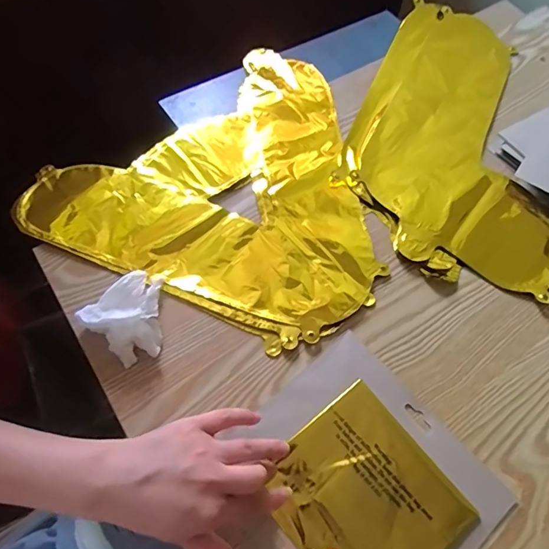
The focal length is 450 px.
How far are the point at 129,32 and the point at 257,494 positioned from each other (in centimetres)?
96.2

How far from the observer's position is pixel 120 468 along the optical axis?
31.4cm

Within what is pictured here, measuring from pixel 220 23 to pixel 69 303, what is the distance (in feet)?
2.926

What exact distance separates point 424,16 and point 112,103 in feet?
2.382

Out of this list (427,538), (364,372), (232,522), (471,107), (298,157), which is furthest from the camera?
(471,107)

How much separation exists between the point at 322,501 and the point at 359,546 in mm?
41

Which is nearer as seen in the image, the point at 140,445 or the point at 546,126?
the point at 140,445

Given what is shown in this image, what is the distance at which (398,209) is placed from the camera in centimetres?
50.1

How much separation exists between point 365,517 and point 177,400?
182mm

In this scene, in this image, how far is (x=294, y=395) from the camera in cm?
40.4

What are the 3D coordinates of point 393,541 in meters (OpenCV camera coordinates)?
(0.093, 0.208, 0.353)

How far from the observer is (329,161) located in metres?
0.532

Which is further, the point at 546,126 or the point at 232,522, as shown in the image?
the point at 546,126

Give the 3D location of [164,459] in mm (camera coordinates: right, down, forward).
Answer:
(-78, 131, 321)

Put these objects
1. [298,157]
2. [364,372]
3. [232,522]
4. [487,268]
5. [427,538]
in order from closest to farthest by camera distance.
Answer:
1. [232,522]
2. [427,538]
3. [364,372]
4. [487,268]
5. [298,157]

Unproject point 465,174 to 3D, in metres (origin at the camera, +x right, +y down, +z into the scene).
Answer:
(0.229, -0.120, 0.541)

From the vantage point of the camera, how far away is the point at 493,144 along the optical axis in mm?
565

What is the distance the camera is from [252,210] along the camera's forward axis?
0.499 metres

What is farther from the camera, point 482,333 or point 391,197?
point 391,197

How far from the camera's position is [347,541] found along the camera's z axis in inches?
13.88

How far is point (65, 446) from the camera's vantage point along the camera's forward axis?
321 millimetres

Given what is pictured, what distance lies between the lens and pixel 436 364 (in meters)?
0.427

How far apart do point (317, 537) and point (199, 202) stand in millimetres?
338
